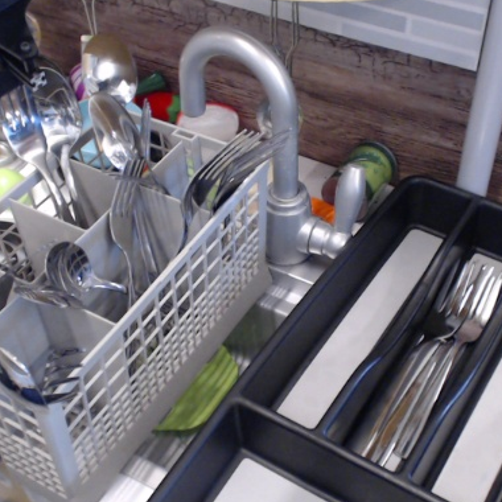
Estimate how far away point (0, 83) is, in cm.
50.6
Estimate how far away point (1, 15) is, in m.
0.464
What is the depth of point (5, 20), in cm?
46.2
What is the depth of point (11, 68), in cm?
47.7
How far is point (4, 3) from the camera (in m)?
0.464
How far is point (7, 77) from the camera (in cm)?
50.7
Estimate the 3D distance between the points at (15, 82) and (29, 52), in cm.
7.0
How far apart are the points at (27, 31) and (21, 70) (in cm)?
2.3
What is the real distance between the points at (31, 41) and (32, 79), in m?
0.023
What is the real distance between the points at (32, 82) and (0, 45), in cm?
2.6
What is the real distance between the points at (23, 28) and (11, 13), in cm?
1.4
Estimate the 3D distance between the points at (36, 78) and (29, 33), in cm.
2.6
